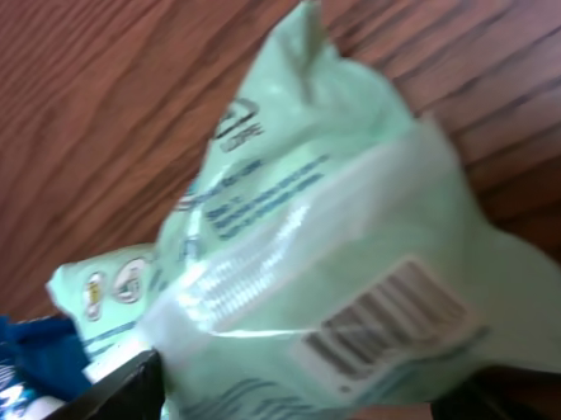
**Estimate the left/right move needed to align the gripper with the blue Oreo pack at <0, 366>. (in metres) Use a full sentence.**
The arm's lateral step to align the jaws with the blue Oreo pack at <0, 366> is 0.088 metres left.

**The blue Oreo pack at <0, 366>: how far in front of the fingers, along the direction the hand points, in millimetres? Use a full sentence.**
For the fingertips to be even with the blue Oreo pack at <0, 366>, the arm must advance 20 millimetres.

